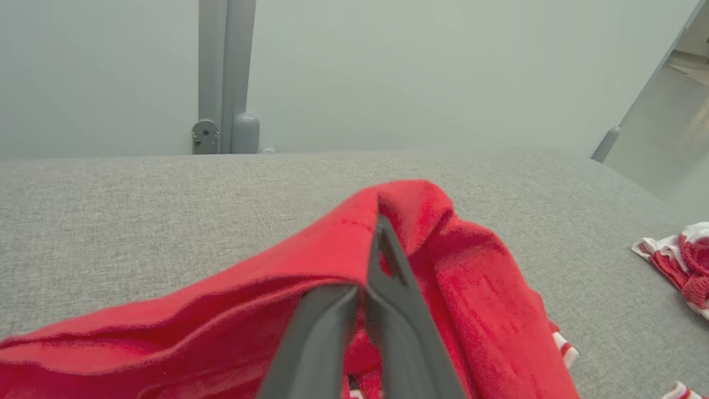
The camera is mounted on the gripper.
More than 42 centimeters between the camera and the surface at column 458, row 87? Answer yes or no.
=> yes
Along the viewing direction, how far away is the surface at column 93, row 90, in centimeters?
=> 50.8 centimeters
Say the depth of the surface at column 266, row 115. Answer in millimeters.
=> 653 millimeters
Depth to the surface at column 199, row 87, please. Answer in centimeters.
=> 56.8 centimeters
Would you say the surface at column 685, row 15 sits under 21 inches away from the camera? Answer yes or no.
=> no
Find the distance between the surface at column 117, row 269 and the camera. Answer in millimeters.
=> 197 millimeters
